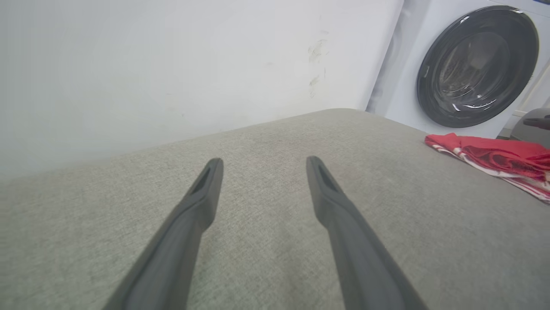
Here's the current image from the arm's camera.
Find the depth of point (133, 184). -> Roughly 7.3 in.
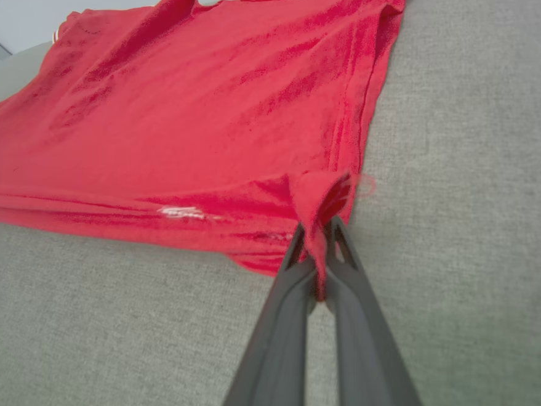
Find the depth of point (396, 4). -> Roughly 8.4 in.
